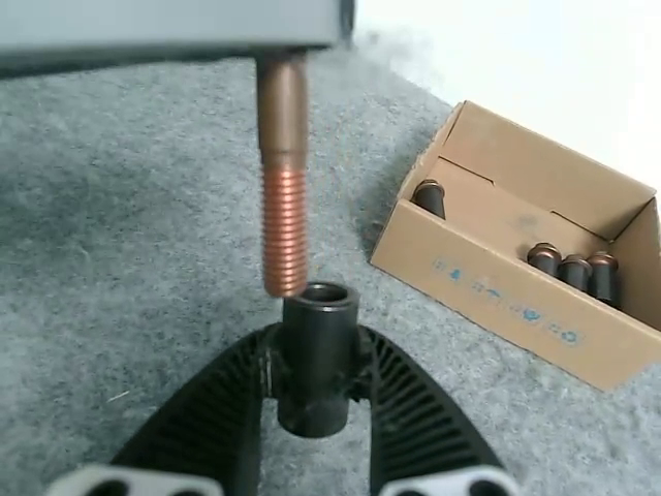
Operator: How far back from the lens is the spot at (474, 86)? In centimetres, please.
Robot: 43.9 cm
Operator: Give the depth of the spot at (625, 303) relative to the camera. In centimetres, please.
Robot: 28.8 cm
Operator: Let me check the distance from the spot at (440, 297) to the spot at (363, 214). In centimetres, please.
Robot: 7.8 cm
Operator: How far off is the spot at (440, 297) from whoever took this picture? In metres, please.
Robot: 0.268 m
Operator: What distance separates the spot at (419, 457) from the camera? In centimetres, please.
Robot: 8.2 cm
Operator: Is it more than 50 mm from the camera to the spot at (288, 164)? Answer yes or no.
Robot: yes
